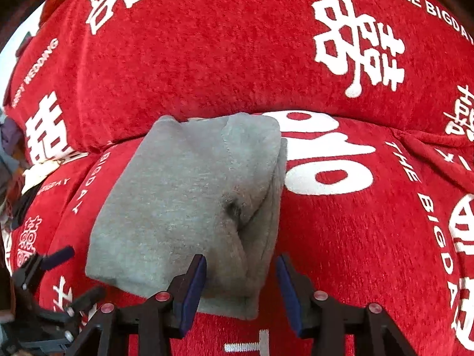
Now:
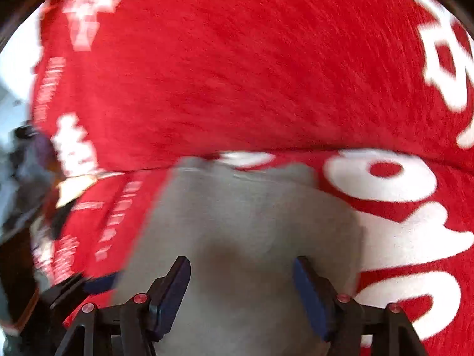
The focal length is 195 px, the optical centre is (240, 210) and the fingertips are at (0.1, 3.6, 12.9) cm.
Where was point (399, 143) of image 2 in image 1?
[306, 101]
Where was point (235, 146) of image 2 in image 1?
[201, 112]
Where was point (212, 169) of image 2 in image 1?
[187, 120]
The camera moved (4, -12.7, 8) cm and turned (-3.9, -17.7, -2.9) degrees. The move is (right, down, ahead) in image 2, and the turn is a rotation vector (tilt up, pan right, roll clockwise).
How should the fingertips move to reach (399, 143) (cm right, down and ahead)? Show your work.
In image 1: (306, 101)
Lens distortion: too large to triangulate
Depth ≈ 13.5 cm
Right of the camera ≈ 15.6 cm
Down from the camera ≈ -6.6 cm
From the fingertips = (right, down, depth) − fingertips = (15.6, -6.6, 13.5) − (0.1, 3.6, 12.9) = (15.5, -10.2, 0.6) cm
Between the fingers? no
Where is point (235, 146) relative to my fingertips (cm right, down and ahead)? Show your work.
In image 1: (201, 112)
Lens distortion: too large to triangulate
Depth ≈ 22.8 cm
Right of the camera ≈ -0.6 cm
Down from the camera ≈ -7.8 cm
From the fingertips = (right, down, depth) − fingertips = (-0.6, -7.8, 22.8) − (0.1, 3.6, 12.9) = (-0.7, -11.4, 9.9) cm
Between the fingers? no
